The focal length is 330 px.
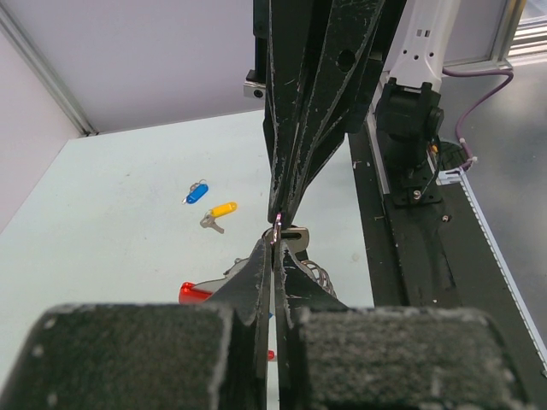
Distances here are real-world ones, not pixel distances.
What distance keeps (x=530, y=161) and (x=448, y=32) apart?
25.5 cm

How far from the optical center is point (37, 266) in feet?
1.931

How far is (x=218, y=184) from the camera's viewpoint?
2.073ft

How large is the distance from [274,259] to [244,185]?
1.638ft

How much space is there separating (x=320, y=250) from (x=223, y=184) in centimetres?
24.0

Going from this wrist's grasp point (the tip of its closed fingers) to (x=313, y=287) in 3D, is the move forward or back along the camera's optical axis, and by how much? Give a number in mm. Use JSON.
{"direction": "back", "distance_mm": 57}

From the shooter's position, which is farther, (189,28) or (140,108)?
(140,108)

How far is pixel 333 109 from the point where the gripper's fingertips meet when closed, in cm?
7.0

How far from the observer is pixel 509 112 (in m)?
0.603

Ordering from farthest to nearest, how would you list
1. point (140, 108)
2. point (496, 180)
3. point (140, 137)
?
point (140, 108) > point (140, 137) > point (496, 180)

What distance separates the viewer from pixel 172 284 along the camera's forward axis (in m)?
0.507

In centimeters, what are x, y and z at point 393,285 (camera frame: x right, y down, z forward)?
(15.4, 10.3, 43.8)

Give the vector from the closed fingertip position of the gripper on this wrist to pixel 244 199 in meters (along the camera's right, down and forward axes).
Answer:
(-0.056, -0.032, 0.443)

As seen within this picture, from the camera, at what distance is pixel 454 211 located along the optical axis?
1.583 ft

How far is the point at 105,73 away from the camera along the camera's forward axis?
802 mm

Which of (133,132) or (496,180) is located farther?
(133,132)

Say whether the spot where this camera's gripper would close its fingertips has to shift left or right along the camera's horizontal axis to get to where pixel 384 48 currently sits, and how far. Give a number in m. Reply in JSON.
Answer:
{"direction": "right", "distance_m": 0.054}

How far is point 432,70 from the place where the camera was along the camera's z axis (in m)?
0.432

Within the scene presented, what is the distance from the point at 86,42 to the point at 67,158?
273 millimetres

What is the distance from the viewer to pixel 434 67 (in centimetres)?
43.1

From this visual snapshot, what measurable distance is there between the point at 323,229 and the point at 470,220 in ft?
0.681

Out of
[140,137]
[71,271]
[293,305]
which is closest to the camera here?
[293,305]

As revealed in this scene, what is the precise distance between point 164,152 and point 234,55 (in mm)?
272

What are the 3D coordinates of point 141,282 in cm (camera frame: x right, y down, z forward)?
(-21.2, 11.8, 52.1)

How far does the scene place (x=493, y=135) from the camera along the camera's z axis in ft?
1.879

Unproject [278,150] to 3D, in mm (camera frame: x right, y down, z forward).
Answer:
(1, -27, 159)

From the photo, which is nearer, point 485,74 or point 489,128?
point 489,128
